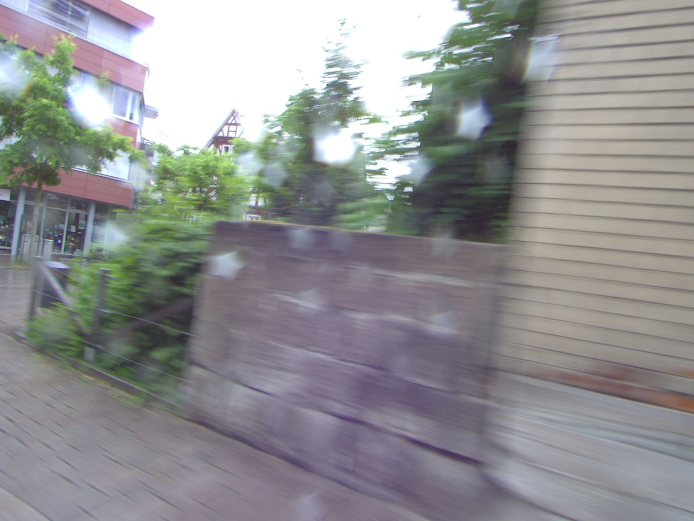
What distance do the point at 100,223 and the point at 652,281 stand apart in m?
24.7

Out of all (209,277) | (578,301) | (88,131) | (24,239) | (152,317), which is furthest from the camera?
(24,239)

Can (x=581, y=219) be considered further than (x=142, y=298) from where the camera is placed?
No

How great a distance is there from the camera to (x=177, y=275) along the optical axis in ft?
13.5

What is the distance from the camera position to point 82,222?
844 inches

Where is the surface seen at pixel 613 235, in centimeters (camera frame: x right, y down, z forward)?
(134, -12, 224)

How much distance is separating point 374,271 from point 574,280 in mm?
1131

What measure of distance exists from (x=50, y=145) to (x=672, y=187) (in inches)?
662

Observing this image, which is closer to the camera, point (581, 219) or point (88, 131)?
point (581, 219)

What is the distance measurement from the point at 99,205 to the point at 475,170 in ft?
85.9

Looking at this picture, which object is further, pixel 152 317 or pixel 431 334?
pixel 152 317

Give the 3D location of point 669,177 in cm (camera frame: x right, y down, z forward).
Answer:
(157, -39, 220)

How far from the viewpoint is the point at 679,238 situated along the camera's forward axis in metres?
2.16

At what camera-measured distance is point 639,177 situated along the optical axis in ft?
7.31

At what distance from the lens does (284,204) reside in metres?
6.03

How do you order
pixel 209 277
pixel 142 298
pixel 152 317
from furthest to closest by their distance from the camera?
pixel 152 317, pixel 142 298, pixel 209 277

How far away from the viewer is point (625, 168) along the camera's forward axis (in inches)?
88.1

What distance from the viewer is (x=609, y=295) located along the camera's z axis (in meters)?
2.24

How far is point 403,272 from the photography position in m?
2.73

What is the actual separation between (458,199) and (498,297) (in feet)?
3.58

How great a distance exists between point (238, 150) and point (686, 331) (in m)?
5.07

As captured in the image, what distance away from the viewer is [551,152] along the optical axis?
94.0 inches

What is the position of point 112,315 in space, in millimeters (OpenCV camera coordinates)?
(-2627, 596, 4644)
